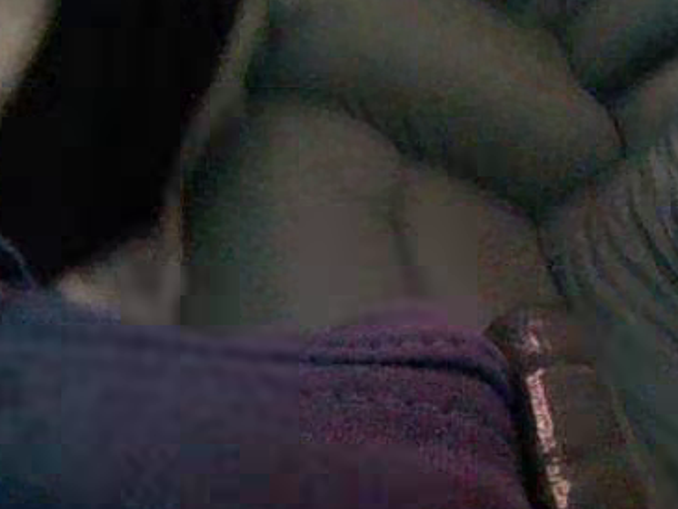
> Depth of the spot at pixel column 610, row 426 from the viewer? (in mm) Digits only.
69
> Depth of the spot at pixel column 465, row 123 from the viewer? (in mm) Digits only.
935
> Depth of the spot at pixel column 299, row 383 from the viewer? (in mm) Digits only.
73
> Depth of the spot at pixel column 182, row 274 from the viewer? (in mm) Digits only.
751
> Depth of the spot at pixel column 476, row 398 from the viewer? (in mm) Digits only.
72
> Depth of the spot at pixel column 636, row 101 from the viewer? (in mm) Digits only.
1039
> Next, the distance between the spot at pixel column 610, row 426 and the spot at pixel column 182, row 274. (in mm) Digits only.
704
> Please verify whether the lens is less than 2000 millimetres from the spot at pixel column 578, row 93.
Yes.
